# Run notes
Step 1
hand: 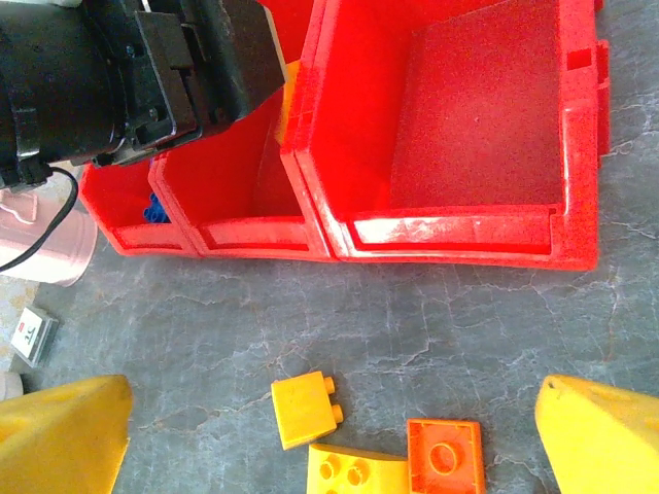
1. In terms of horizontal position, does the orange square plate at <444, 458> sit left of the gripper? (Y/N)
N.
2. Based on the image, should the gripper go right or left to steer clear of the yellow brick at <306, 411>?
Right.
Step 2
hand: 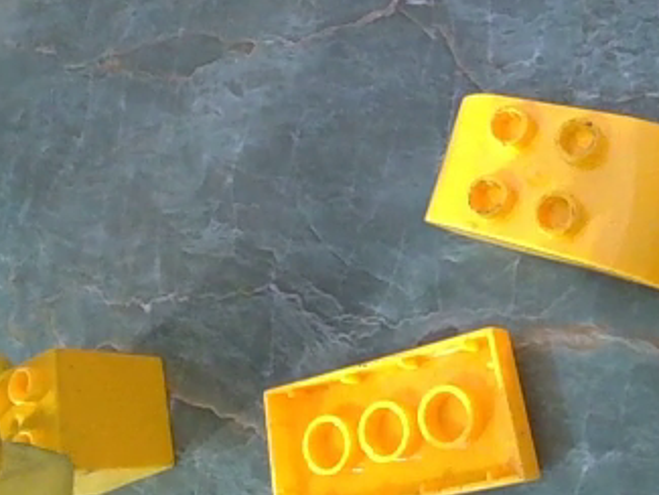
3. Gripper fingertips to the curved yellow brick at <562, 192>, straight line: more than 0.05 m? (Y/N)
Y.
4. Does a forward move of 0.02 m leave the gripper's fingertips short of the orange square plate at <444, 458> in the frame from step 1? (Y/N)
Y.
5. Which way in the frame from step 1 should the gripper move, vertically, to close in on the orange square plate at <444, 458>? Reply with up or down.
Down.
